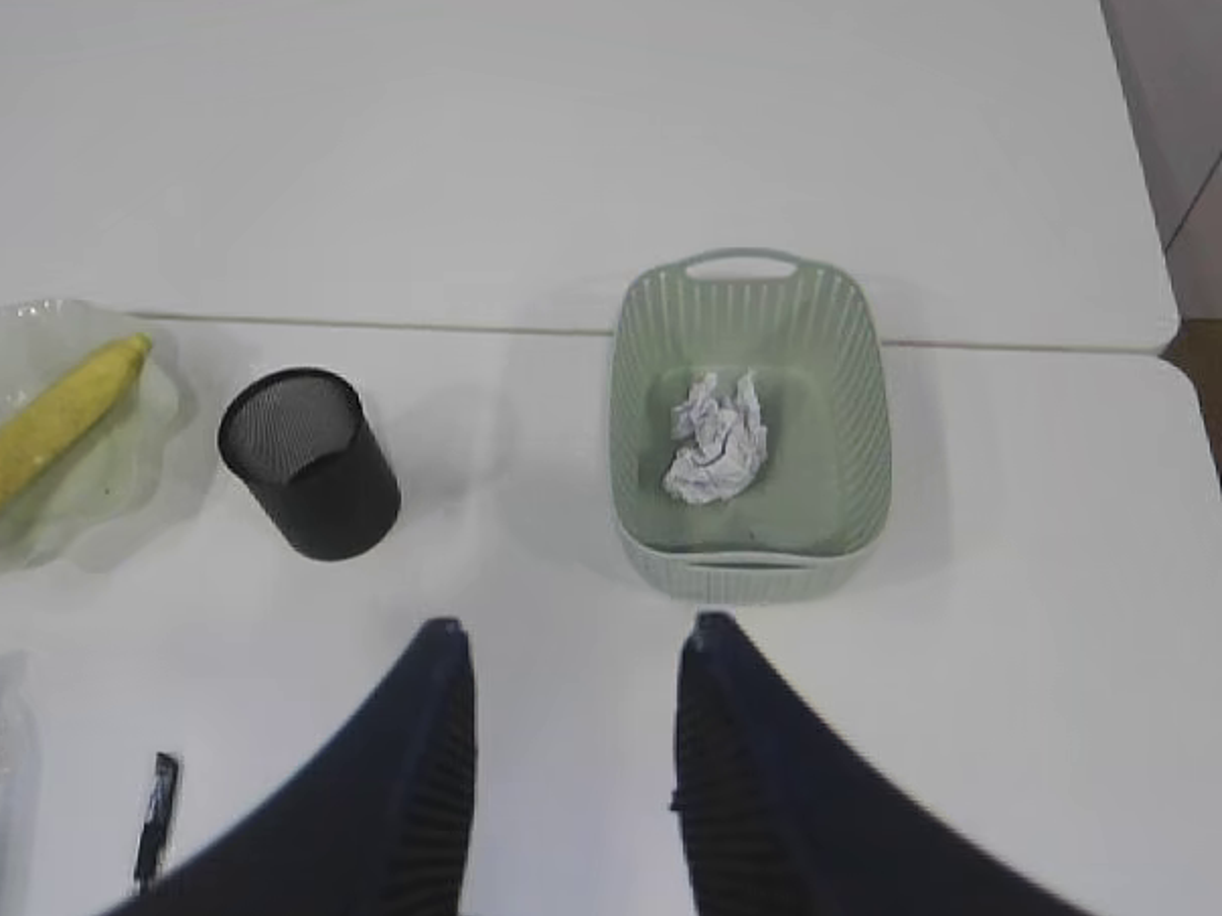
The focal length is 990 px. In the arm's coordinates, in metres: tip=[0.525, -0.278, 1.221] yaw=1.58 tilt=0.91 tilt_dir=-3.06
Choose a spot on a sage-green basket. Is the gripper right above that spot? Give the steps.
Sage-green basket: at (769, 556)
Going straight down, the gripper lands at: (640, 879)
Offset right in the picture ≈ 0.074 m
Offset up in the picture ≈ 0.142 m
Picture right, in the arm's axes = (cos(yaw), sin(yaw)) = (cos(1.58), sin(1.58)) = (-0.009, 1.000)
Picture up, in the arm's axes = (-sin(yaw), cos(yaw)) = (-1.000, -0.009)
Move = offset right × picture right + offset up × picture up = 0.074 × (-0.009, 1.000) + 0.142 × (-1.000, -0.009) = (-0.143, 0.073) m
Target = tip + move = (0.525, -0.278) + (-0.143, 0.073) = (0.382, -0.205) m
Distance to move = √((-0.143)² + 0.073²) = 0.161 m
Lined up (within 0.02 m)? 0.161 ≥ 0.02, so no
